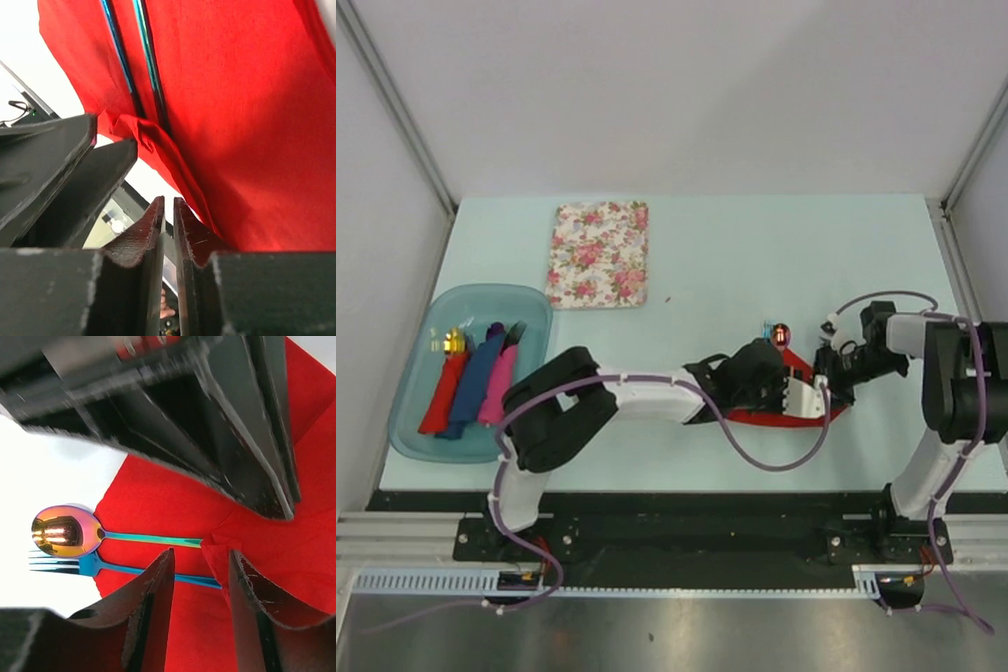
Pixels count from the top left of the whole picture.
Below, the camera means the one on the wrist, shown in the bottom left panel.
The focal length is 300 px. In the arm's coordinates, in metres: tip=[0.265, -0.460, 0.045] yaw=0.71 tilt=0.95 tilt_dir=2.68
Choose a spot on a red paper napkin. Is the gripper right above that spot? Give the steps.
Red paper napkin: pixel (294, 535)
Spot straight below the gripper: (223, 550)
Error right in the image ≈ 0.039 m
Error up in the image ≈ 0.010 m
Image right, in the arm's axes = (cos(yaw), sin(yaw)) = (cos(0.71), sin(0.71)) = (0.758, 0.652)
Image up, in the arm's axes = (-sin(yaw), cos(yaw)) = (-0.652, 0.758)
Move = error right × image right + error up × image up = 0.039 × (0.758, 0.652) + 0.010 × (-0.652, 0.758) = (0.023, 0.033) m
New position = tip + move = (0.265, -0.460) + (0.023, 0.033) = (0.288, -0.427) m
Length of the move = √(0.023² + 0.033²) = 0.040 m
Lined up (within 0.02 m)? 0.040 ≥ 0.02, so no
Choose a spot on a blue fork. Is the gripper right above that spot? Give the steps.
Blue fork: pixel (70, 563)
Spot straight below the gripper: (223, 550)
Error right in the image ≈ -0.126 m
Error up in the image ≈ -0.016 m
Image right, in the arm's axes = (cos(yaw), sin(yaw)) = (cos(0.71), sin(0.71)) = (0.758, 0.652)
Image up, in the arm's axes = (-sin(yaw), cos(yaw)) = (-0.652, 0.758)
Move = error right × image right + error up × image up = -0.126 × (0.758, 0.652) + (-0.016) × (-0.652, 0.758) = (-0.085, -0.094) m
New position = tip + move = (0.265, -0.460) + (-0.085, -0.094) = (0.180, -0.554) m
Length of the move = √((-0.085)² + (-0.094)²) = 0.127 m
Lined up (within 0.02 m)? 0.127 ≥ 0.02, so no
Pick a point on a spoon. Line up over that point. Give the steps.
Spoon: pixel (65, 531)
Spot straight below the gripper: (223, 550)
Error right in the image ≈ -0.111 m
Error up in the image ≈ 0.010 m
Image right, in the arm's axes = (cos(yaw), sin(yaw)) = (cos(0.71), sin(0.71)) = (0.758, 0.652)
Image up, in the arm's axes = (-sin(yaw), cos(yaw)) = (-0.652, 0.758)
Move = error right × image right + error up × image up = -0.111 × (0.758, 0.652) + 0.010 × (-0.652, 0.758) = (-0.091, -0.065) m
New position = tip + move = (0.265, -0.460) + (-0.091, -0.065) = (0.174, -0.525) m
Length of the move = √((-0.091)² + (-0.065)²) = 0.112 m
Lined up before moving (within 0.02 m)? 0.112 ≥ 0.02, so no
